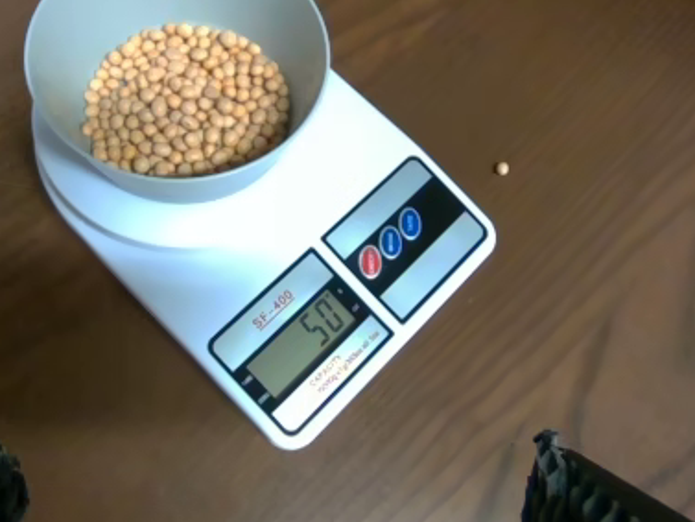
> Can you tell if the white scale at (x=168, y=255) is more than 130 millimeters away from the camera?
yes
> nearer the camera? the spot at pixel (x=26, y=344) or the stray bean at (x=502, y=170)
the spot at pixel (x=26, y=344)
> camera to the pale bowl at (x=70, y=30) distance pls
approx. 243 millimeters
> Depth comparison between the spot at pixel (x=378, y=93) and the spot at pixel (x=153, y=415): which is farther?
the spot at pixel (x=378, y=93)
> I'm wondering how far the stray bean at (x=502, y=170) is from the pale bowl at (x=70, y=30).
approx. 227 millimeters
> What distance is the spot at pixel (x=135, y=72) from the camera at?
approx. 268 millimeters
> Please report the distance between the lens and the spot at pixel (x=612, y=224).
approx. 341 millimeters
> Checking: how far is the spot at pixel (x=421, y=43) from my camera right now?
approx. 361 millimeters
